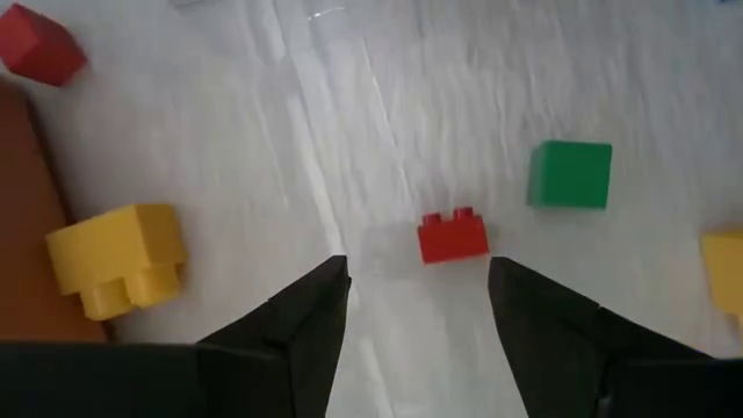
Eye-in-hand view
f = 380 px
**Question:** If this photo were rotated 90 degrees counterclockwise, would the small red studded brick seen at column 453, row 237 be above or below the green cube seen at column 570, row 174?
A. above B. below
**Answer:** B

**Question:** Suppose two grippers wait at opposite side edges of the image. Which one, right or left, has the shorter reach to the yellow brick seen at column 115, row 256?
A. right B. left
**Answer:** B

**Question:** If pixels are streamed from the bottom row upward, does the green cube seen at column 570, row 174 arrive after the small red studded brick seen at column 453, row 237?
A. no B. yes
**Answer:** B

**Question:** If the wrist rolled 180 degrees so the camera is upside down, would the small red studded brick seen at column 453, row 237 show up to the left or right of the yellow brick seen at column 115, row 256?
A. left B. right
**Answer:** A

